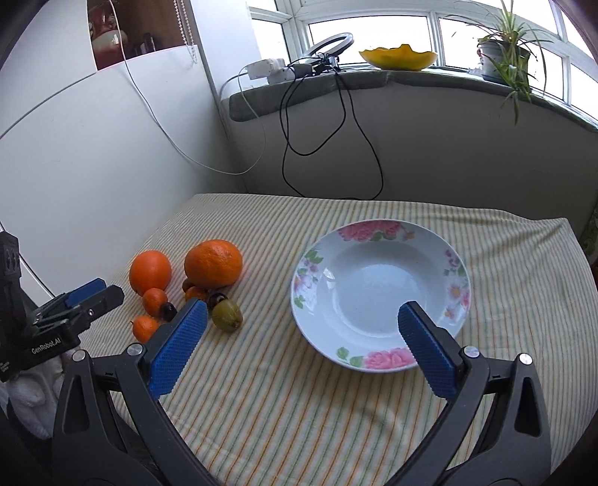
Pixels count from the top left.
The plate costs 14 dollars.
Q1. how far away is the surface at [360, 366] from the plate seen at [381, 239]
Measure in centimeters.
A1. 15.0 centimeters

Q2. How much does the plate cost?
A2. The plate costs 14 dollars.

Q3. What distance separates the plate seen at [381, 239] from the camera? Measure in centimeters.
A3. 25.5 centimeters

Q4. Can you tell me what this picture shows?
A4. A robot gripper with blue pads reaches over a striped tablecloth holding a floral plate and a group of fruits, with a windowsill behind.

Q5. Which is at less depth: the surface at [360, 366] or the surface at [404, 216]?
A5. the surface at [360, 366]

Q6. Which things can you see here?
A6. Plate, fruits, striped cloth, yellow bowl, potted plant, cables, robot grippers

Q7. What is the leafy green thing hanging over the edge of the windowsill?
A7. It is a potted plant with long, thin leaves.

